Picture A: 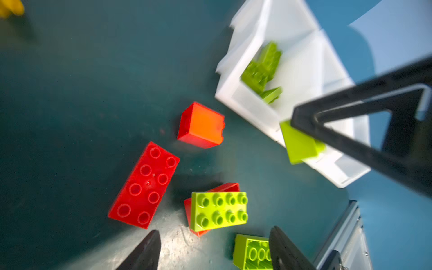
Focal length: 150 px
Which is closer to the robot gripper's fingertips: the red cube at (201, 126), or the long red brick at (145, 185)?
The long red brick
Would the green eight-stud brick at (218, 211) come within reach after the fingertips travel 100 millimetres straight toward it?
Yes
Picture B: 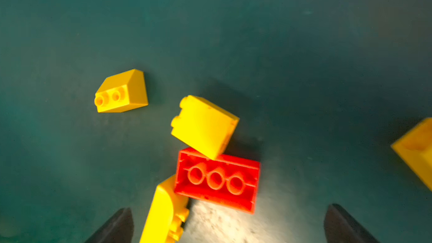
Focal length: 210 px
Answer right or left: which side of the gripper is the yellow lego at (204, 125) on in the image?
Left
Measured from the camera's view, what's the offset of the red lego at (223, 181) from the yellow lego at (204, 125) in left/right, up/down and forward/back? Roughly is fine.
13 millimetres to the right, 37 millimetres down and 1 millimetre back
